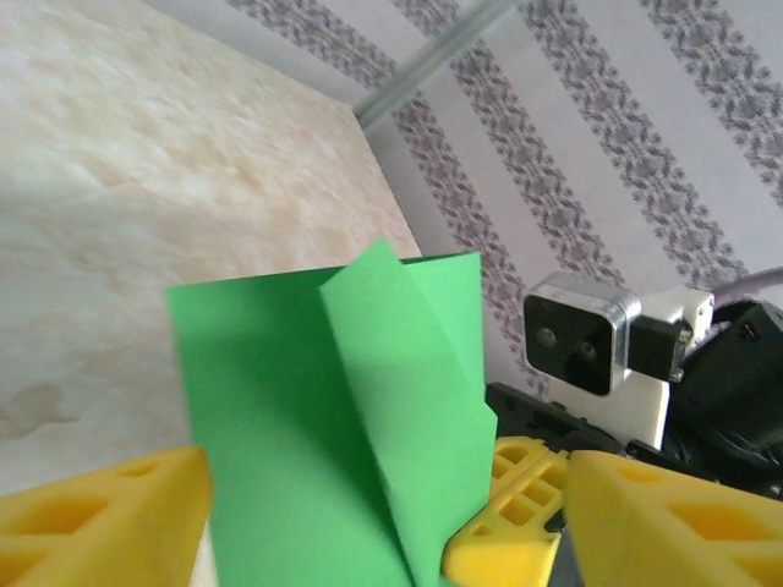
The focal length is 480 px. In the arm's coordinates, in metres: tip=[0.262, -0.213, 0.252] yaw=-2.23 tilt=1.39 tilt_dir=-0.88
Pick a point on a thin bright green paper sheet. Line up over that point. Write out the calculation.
Thin bright green paper sheet: at (340, 418)
Where the gripper would land: (253, 526)
Error right in the picture ≈ 0.006 m
Error up in the picture ≈ 0.025 m
Picture right, in the arm's axes = (cos(yaw), sin(yaw)) = (cos(-2.23), sin(-2.23)) = (-0.612, -0.790)
Picture up, in the arm's axes = (-sin(yaw), cos(yaw)) = (0.790, -0.612)
Move = error right × picture right + error up × picture up = 0.006 × (-0.612, -0.790) + 0.025 × (0.790, -0.612) = (0.016, -0.020) m
New position = tip + move = (0.262, -0.213) + (0.016, -0.020) = (0.278, -0.233) m
Distance to move = √(0.016² + (-0.020)²) = 0.026 m
Already lined up (within 0.02 m)? 0.026 ≥ 0.02, so no
